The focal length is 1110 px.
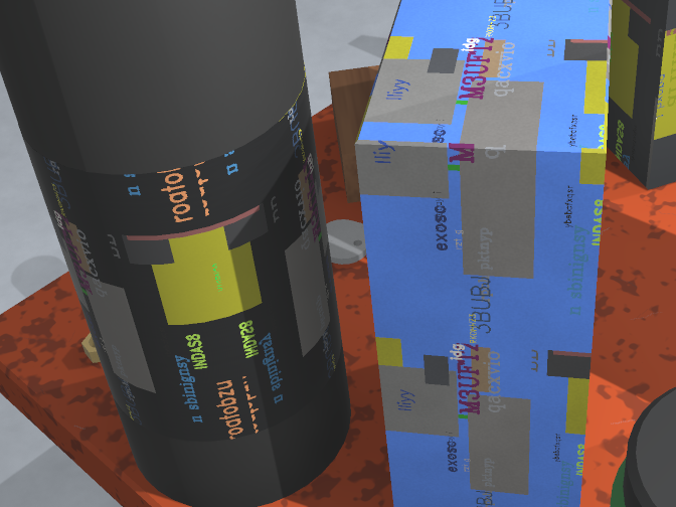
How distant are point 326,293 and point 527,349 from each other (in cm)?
8.6

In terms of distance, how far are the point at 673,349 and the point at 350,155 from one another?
0.558 ft

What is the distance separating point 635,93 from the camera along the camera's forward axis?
505 mm

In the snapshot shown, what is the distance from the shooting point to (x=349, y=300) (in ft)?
1.592

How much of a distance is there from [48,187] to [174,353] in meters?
0.066

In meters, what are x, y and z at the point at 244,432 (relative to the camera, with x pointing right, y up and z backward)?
(-0.032, -0.061, -0.380)

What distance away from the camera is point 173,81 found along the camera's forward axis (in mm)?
289

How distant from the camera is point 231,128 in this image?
30.6 centimetres

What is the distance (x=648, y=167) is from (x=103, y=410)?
0.268 meters

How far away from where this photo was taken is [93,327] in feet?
1.213

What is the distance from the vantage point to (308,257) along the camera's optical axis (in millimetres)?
357

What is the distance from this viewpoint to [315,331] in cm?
37.6

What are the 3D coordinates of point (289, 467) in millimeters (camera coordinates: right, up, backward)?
(-18, -77, -401)

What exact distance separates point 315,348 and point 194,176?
9.5cm

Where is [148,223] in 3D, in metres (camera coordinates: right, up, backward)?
(-0.054, 0.008, -0.318)

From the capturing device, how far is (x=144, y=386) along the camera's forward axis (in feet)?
1.214

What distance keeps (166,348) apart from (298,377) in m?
0.050

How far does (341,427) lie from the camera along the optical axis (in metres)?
0.420
